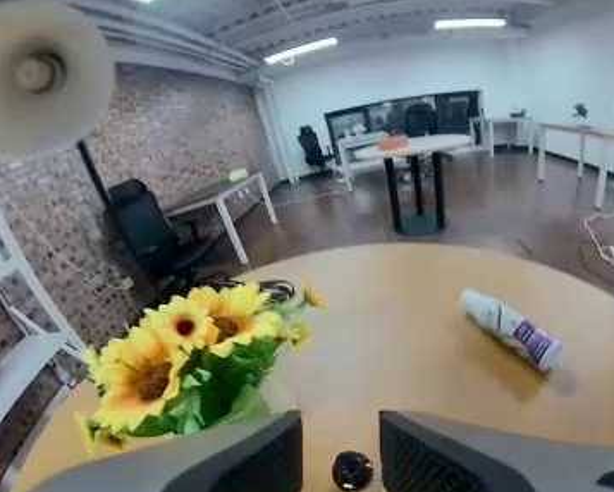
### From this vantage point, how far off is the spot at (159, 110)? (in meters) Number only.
2.77

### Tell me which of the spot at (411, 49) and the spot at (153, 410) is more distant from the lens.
spot at (411, 49)

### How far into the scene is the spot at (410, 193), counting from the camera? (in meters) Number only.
3.35

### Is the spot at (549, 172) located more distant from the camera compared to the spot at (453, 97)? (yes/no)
No.

